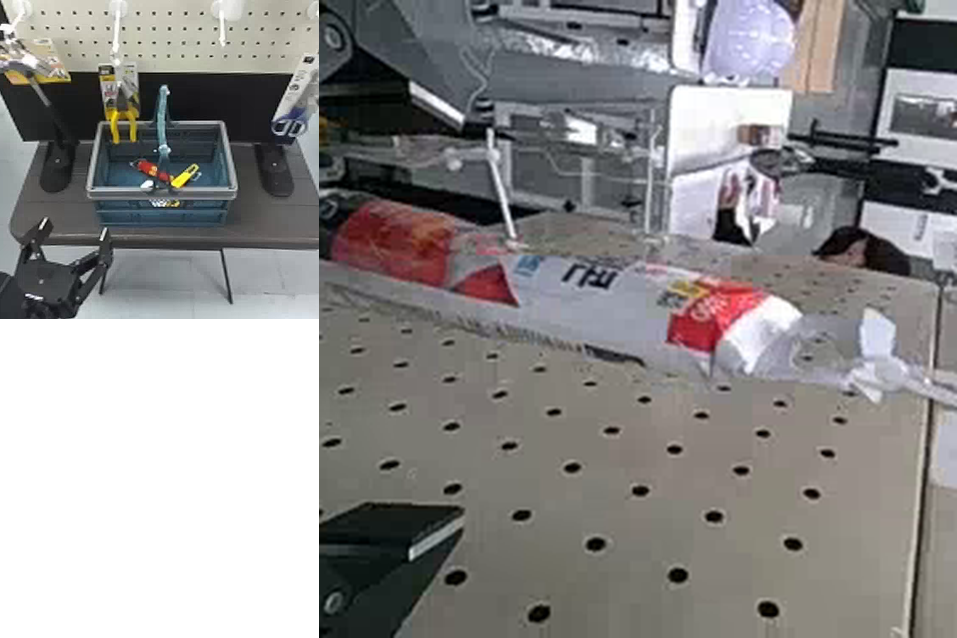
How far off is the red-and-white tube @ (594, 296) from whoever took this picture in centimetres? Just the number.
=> 13.0
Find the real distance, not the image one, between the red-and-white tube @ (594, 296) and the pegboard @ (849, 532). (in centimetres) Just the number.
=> 13.1
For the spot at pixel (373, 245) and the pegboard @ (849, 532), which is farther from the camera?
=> pegboard @ (849, 532)
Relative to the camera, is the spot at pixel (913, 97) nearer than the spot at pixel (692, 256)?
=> No
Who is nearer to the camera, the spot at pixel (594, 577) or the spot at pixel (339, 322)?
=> spot at pixel (594, 577)
